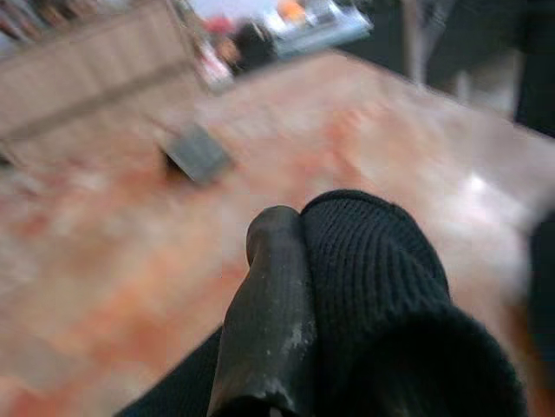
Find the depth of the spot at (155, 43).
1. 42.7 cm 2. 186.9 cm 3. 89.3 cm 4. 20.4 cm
3.
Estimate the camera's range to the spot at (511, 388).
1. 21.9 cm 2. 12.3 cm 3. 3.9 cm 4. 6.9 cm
4.
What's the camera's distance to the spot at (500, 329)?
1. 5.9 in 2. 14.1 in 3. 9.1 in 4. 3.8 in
1.
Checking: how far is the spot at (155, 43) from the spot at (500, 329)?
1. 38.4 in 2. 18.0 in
1.
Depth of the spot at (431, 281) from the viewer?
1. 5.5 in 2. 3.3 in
2.
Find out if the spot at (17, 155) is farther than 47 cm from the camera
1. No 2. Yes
2.
